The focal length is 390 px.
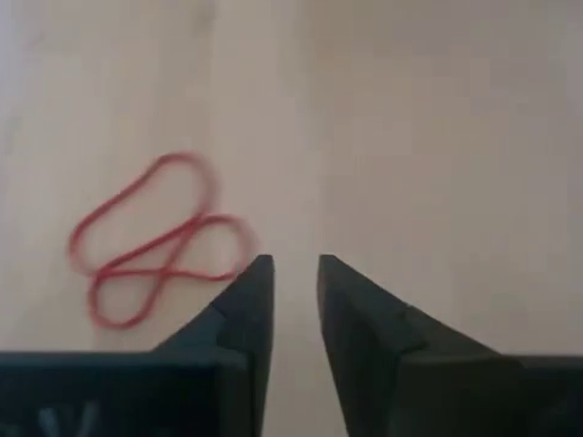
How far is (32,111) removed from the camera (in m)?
0.18

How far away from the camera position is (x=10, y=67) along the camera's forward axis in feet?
0.60

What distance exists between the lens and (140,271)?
155 mm

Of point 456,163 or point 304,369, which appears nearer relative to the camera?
point 304,369

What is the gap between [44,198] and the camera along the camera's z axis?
162 mm

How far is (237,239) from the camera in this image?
162mm

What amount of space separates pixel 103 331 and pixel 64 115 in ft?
0.34

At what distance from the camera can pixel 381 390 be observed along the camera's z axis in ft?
0.23

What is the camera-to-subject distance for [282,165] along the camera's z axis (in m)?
0.17

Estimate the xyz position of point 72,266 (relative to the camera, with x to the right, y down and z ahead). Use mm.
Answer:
(-90, 20, 153)

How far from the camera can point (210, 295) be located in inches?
6.04

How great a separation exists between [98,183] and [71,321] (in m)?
0.06

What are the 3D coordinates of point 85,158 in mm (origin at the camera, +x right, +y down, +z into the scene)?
(-94, -27, 170)

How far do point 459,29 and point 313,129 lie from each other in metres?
0.10

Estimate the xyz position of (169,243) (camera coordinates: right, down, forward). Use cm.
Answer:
(-5.1, 1.0, 16.0)

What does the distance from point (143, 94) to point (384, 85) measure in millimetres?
116

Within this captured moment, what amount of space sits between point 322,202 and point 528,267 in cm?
8.6

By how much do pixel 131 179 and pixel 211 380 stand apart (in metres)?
0.15

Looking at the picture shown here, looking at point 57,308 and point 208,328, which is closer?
point 208,328

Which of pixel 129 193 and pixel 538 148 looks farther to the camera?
pixel 538 148

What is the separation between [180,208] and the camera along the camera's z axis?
16.5cm

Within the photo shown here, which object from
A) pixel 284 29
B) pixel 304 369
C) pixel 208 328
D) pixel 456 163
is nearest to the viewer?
pixel 208 328

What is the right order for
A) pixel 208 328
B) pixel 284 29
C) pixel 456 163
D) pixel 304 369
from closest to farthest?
pixel 208 328, pixel 304 369, pixel 456 163, pixel 284 29
